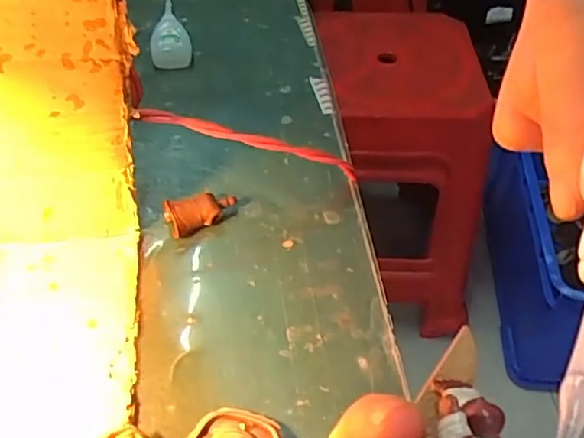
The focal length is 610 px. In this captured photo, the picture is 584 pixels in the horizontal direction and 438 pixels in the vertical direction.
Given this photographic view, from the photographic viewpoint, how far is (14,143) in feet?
1.066

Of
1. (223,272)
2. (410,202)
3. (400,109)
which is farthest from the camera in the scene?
(410,202)

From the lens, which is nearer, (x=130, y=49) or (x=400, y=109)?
(x=130, y=49)

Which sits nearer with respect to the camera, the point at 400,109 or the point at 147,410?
the point at 147,410

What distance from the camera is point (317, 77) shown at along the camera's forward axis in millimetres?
536

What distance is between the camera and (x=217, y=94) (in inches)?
20.24

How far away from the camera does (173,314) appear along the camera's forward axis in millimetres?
368

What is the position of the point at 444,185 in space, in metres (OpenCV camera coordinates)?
(0.234, -0.052, 0.937)

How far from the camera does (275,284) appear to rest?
1.268ft

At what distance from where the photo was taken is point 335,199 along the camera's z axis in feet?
1.442

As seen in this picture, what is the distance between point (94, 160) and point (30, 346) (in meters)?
0.111

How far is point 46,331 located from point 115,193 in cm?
9.2

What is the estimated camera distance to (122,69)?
0.303m

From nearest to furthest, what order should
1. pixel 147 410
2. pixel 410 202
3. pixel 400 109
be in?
pixel 147 410 < pixel 400 109 < pixel 410 202

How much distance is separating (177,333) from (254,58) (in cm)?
28.1

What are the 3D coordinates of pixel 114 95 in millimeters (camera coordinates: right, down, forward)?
(-93, -64, 314)

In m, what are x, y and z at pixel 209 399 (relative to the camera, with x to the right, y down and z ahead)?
(-0.045, 0.099, 0.334)

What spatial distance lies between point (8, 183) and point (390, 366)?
0.801ft

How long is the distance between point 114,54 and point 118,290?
5.84 inches

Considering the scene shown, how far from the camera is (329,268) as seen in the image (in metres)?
0.398

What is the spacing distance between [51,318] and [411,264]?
77.6 cm

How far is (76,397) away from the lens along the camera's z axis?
0.321m

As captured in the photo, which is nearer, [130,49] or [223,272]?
[130,49]
